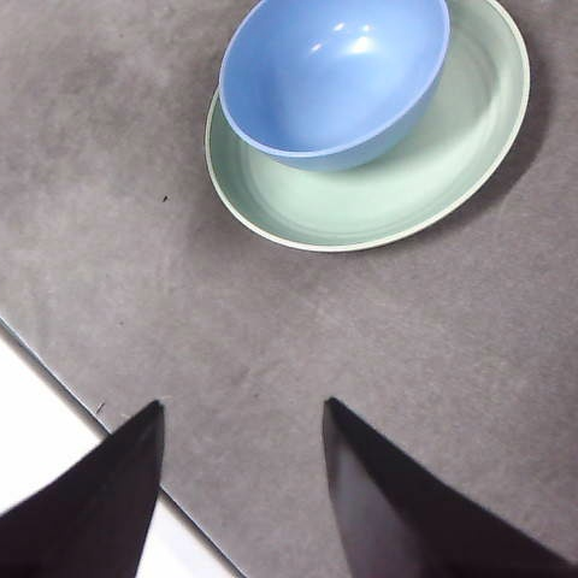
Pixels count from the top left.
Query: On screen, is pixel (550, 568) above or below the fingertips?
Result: Below.
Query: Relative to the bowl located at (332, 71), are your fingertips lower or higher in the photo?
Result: Lower.
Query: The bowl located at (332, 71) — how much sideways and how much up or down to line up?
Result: Right by 6.2 cm, up by 7.5 cm.
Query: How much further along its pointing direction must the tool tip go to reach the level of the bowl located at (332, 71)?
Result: ~29.3 cm.
